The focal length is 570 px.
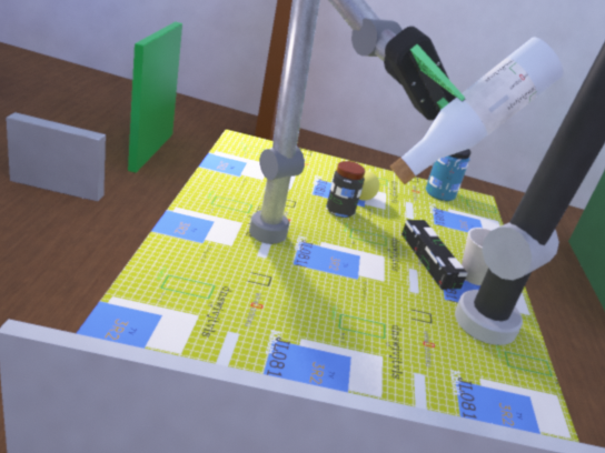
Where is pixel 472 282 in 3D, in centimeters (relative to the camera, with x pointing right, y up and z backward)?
(32.3, -10.7, -106.3)

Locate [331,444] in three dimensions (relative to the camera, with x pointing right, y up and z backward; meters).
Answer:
(0.033, -0.238, -0.623)

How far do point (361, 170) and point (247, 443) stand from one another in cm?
64.5

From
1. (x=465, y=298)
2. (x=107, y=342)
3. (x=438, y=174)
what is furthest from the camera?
(x=438, y=174)

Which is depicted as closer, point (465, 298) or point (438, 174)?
point (465, 298)

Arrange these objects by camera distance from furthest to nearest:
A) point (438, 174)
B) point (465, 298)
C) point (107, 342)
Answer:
point (438, 174), point (465, 298), point (107, 342)

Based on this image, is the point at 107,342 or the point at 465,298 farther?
the point at 465,298

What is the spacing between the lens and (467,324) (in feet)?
3.03

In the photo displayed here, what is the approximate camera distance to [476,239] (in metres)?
1.09

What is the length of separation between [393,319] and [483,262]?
22.7 centimetres

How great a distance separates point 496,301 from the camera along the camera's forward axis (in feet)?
2.96

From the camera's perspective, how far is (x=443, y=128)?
668 millimetres

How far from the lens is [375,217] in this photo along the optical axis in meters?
1.22

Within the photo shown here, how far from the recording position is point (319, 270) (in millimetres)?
1008

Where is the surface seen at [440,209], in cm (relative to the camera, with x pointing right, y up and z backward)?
(32.3, 4.0, -131.1)

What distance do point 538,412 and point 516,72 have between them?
0.49m

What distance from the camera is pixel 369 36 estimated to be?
83.0cm

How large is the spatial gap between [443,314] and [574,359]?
1754 mm

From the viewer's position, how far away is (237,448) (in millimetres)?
644

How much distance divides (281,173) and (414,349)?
0.36m

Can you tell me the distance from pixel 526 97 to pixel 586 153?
0.17 meters

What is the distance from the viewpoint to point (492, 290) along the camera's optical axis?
90.0cm
